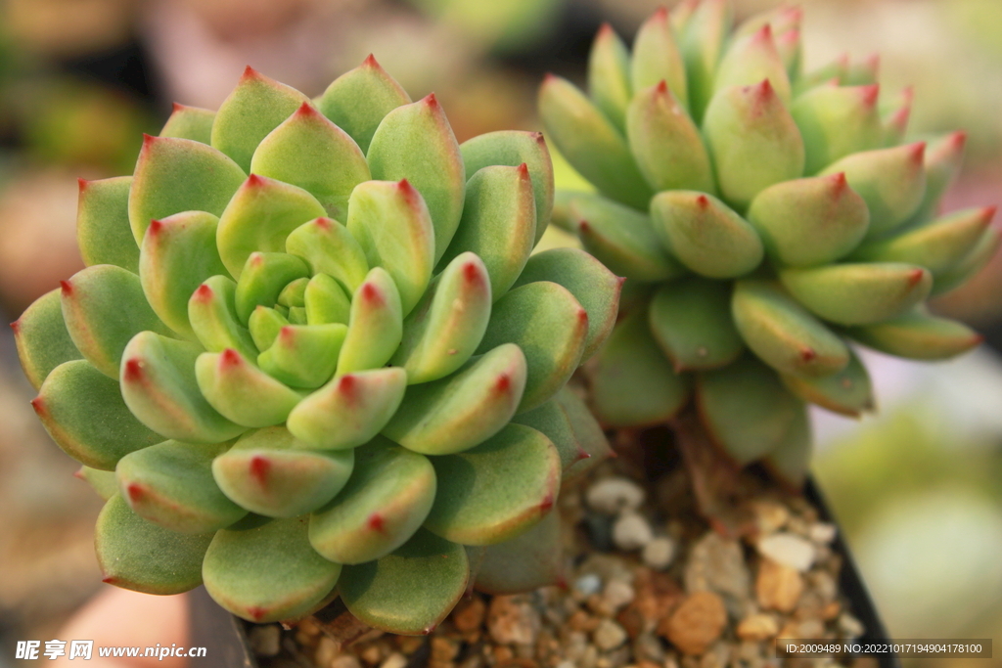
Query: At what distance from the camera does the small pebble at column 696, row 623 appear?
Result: Roughly 0.155 m from the viewpoint.
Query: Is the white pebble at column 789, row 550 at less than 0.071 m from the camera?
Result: no
